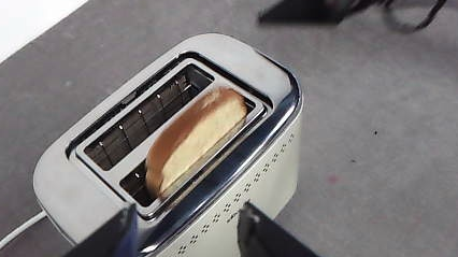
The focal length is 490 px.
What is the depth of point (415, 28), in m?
0.725
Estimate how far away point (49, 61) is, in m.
0.788
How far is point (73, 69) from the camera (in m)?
0.770
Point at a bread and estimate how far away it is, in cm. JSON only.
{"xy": [219, 110], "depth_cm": 42.0}
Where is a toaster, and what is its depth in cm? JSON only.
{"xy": [88, 176], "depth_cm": 42.7}
